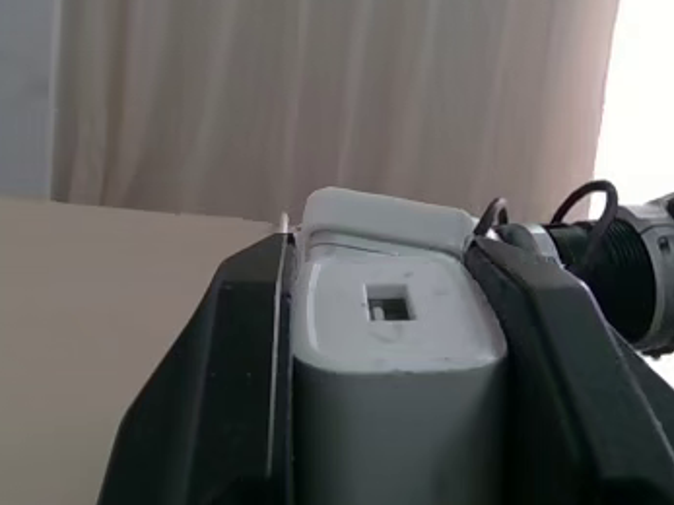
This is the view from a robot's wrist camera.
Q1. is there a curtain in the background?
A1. yes, a pale curtain hangs across the back.

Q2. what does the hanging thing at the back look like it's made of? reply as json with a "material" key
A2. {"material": "fabric"}

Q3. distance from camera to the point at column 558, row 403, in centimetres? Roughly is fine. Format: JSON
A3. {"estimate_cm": 6}

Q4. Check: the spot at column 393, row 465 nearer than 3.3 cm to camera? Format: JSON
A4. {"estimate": false}

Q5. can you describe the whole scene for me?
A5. a white, rounded object with a small square opening sits between two dark gripper fingers. behind it there's a plain pale surface and a light curtain, with a bright area on the right. some dark cables and a black and silver mechanical part show at the right edge.

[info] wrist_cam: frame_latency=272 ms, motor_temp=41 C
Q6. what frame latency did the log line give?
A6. 272 ms

